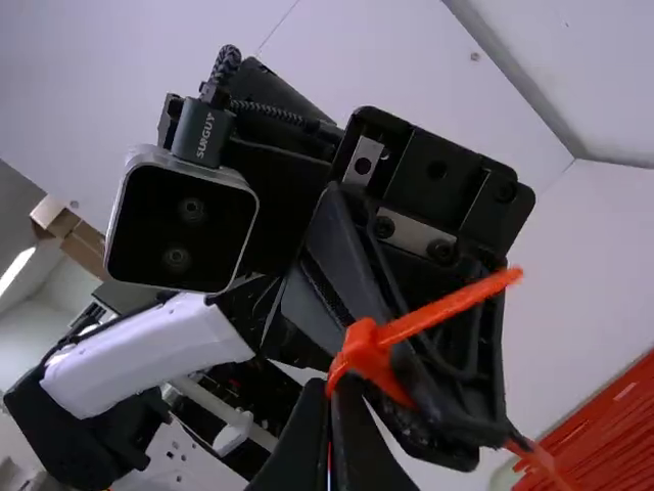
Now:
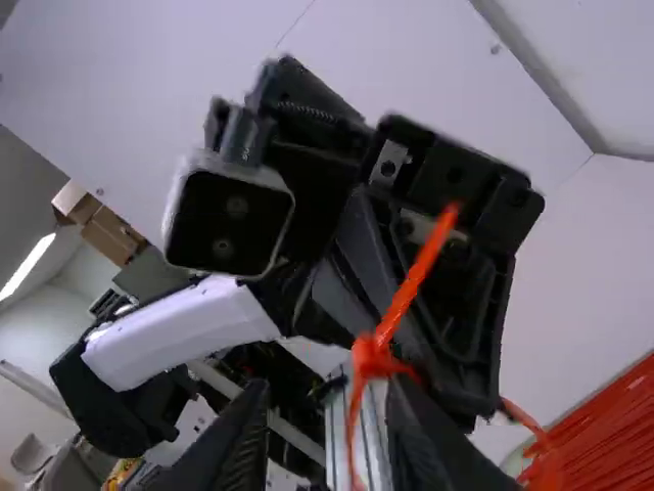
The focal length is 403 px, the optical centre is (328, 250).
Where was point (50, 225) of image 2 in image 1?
[29, 239]
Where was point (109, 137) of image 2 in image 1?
[84, 148]
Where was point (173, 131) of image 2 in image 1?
[150, 141]
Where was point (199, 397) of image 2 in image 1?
[174, 420]
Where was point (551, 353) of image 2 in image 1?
[540, 361]
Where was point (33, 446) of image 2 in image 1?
[9, 470]
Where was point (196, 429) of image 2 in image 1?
[170, 455]
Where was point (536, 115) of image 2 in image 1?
[518, 121]
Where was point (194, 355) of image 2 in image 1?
[164, 377]
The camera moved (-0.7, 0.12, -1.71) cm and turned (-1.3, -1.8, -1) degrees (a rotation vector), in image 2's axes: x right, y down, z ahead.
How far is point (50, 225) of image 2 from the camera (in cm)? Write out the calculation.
Match in image 1: (29, 239)
Lens distortion: small
With the camera's turn undone = (29, 239) rotated by (1.3, 1.8, 1) degrees = (48, 225)
Parallax in x = 48 - 50 = -2 px, too small to triangulate
Depth ≈ 403.4 cm
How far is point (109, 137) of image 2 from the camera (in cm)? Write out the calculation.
Match in image 1: (84, 148)
Lens distortion: small
With the camera's turn undone = (84, 148) rotated by (1.3, 1.8, 1) degrees = (101, 136)
Parallax in x = 101 - 109 = -8 px, too small to triangulate
Depth ≈ 77.7 cm
